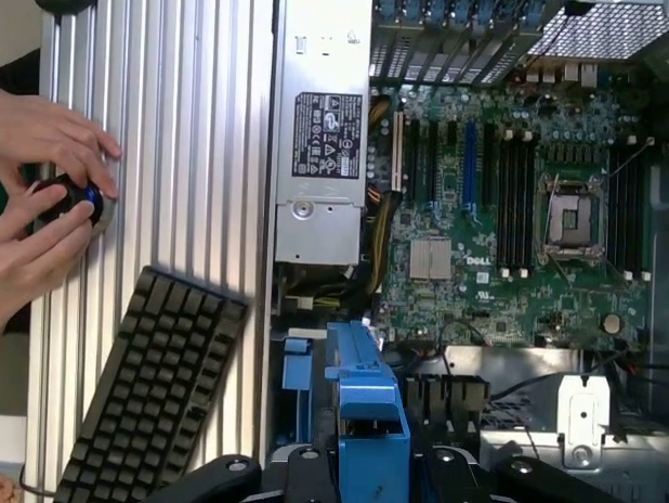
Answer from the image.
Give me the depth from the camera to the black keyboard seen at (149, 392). 45.0 cm
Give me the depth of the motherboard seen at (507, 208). 47.0 cm
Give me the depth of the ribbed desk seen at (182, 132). 48.6 cm
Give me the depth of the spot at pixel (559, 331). 46.8 cm
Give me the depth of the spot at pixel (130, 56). 48.8 cm
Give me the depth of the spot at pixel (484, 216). 47.0 cm
